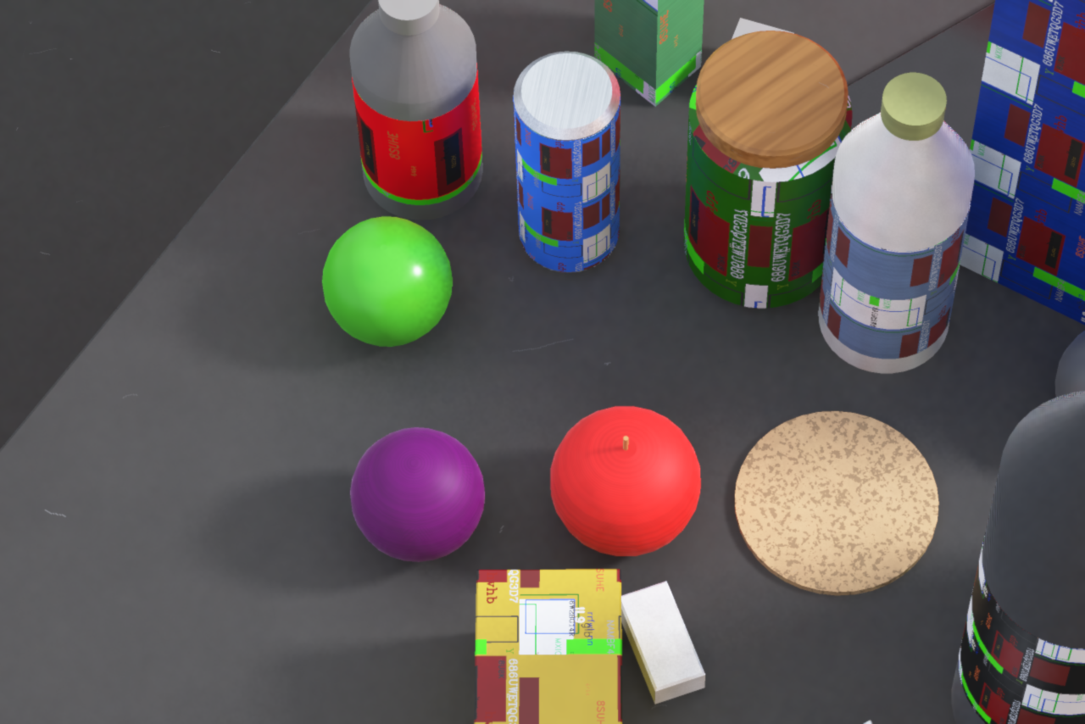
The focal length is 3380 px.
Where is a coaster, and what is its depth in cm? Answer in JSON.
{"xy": [836, 503], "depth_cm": 170.3}
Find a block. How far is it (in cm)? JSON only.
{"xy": [661, 643], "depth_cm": 165.2}
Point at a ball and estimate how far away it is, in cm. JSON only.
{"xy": [386, 281], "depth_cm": 170.4}
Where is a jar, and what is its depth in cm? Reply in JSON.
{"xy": [763, 167], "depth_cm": 164.8}
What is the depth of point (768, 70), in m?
1.662
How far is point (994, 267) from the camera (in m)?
1.759
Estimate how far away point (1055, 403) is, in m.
1.448
